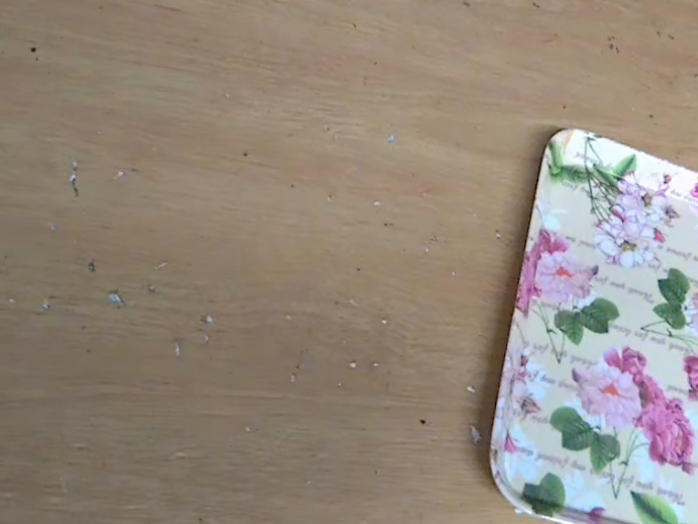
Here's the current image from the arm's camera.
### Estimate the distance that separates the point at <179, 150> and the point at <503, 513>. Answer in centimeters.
around 22 centimeters

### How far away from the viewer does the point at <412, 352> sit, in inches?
around 13 inches

